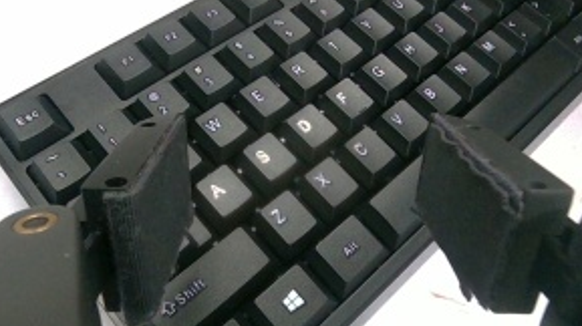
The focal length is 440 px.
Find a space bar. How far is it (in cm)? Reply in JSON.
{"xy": [514, 101], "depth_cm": 16.4}
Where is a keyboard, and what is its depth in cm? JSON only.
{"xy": [357, 39], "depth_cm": 17.1}
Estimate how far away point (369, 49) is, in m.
0.169
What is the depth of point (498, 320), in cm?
14.4
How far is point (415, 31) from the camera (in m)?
0.178
